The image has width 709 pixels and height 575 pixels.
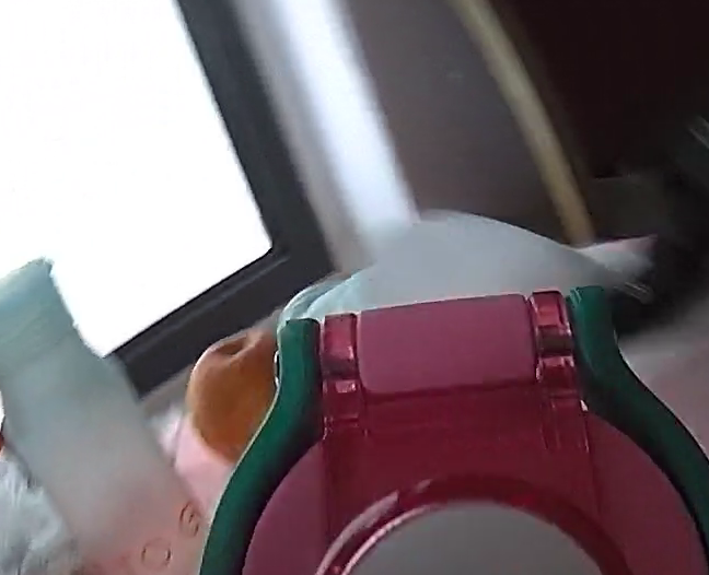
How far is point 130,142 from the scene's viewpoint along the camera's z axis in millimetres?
640

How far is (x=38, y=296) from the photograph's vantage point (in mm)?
341

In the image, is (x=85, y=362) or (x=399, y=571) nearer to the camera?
(x=399, y=571)

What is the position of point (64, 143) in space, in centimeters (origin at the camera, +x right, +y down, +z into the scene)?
(-23.2, -12.1, 61.4)

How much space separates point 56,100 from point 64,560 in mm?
378

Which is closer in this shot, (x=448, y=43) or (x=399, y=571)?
(x=399, y=571)

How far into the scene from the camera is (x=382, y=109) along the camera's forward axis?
23.41 inches

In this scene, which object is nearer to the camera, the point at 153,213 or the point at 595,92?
the point at 595,92

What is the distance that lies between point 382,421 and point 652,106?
574 mm

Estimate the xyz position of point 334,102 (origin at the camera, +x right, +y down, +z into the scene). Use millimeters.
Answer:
(-19, -145, 623)

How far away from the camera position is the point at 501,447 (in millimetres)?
89

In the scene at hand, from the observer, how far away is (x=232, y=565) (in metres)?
0.092

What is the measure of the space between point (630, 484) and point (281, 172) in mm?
608

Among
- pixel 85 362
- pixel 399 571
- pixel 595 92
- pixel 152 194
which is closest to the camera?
pixel 399 571

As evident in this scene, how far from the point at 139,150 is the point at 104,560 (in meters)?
0.374

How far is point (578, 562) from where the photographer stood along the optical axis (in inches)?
3.17

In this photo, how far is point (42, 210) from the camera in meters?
0.611

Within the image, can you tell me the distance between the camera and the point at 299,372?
97 millimetres

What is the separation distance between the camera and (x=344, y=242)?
70.1 centimetres

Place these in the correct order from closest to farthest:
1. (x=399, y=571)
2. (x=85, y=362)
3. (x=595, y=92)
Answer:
(x=399, y=571)
(x=85, y=362)
(x=595, y=92)

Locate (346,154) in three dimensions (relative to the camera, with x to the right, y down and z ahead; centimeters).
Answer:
(-0.8, -10.7, 64.6)

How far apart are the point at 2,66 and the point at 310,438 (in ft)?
1.947

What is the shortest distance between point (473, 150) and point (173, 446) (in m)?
0.317
